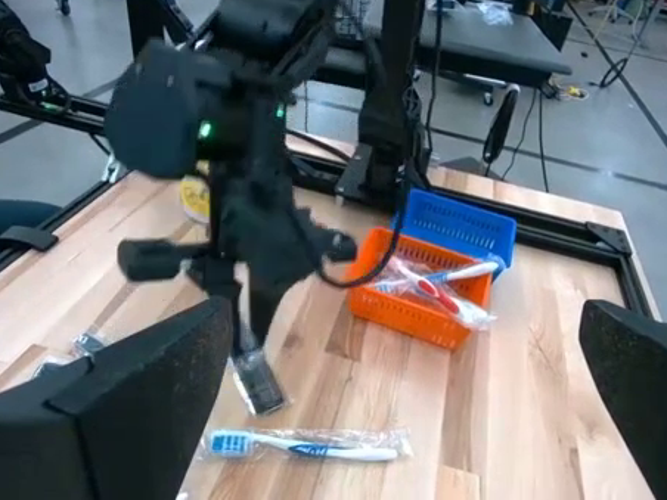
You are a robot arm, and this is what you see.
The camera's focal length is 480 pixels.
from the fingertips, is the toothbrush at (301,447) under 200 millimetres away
no
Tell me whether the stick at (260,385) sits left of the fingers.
yes
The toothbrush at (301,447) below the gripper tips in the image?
yes
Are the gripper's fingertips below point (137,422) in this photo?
no
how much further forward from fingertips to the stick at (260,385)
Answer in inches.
10.9 inches
